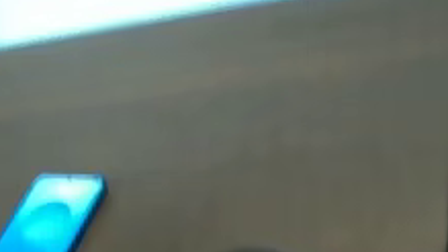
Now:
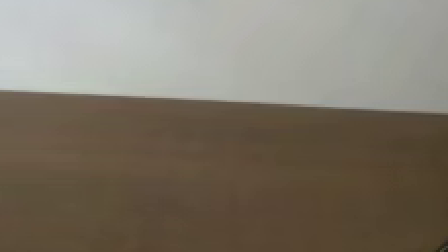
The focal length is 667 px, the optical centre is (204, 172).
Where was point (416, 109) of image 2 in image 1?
out of view
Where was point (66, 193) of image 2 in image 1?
[202, 110]
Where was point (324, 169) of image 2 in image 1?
[405, 41]
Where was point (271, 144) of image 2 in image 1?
[356, 26]
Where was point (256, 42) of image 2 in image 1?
out of view
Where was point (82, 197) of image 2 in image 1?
[216, 111]
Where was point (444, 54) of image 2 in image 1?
out of view
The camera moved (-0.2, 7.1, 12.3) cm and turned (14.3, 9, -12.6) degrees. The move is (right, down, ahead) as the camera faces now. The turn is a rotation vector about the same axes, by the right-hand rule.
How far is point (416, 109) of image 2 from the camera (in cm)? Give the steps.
Same point in image 1: out of view, so can't triangulate
Depth ≈ 61.7 cm
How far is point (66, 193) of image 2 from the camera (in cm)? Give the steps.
Same point in image 1: (202, 110)
Lens distortion: small
With the camera's turn undone = (202, 110) rotated by (-14.3, -9, 12.6) degrees = (92, 266)
Shift in y = 266 − 193 = 73 px
Pixels from centre = 266 − 172 = 94 px
Depth = (focal length × move down − pixels from centre × move ahead) ÷ shift = (667 × 7.1 − 94 × 12.3) ÷ 73 = (4735.7 − 1156.2) ÷ 73 = 3579.5 ÷ 73 = 49.0 cm
